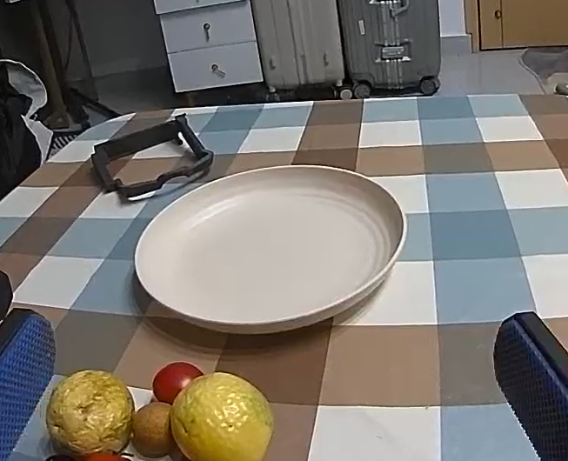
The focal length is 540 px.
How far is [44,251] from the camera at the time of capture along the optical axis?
462 mm

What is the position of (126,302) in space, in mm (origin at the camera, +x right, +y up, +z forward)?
(-117, -55, 385)

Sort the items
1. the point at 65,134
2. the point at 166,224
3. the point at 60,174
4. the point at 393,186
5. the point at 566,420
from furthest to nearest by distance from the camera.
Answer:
1. the point at 65,134
2. the point at 60,174
3. the point at 393,186
4. the point at 166,224
5. the point at 566,420

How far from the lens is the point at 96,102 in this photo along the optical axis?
236.7 centimetres

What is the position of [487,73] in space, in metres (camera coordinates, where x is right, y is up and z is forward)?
(0.852, 0.635, 2.039)

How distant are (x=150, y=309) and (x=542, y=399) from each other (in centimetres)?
32.1

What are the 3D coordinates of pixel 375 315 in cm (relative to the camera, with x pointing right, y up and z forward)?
(5.9, -5.5, 34.0)

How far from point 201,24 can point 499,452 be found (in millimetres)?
1877

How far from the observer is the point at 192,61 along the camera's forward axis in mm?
1940

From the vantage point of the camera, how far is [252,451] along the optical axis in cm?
23.8

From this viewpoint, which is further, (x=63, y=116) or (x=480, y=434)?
(x=63, y=116)

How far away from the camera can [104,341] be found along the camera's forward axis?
351mm

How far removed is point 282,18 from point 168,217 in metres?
1.55

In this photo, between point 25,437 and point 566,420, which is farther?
point 25,437

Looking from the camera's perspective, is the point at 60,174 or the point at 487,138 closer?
the point at 487,138

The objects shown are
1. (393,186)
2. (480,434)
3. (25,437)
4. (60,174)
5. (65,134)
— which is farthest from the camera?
(65,134)

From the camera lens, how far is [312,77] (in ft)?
6.30

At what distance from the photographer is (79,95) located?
2.36 metres

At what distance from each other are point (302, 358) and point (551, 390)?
9.32 inches

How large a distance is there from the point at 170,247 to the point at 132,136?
0.24 meters

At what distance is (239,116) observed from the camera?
0.68 meters

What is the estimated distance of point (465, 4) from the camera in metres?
2.17

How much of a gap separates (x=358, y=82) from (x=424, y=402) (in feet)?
5.78
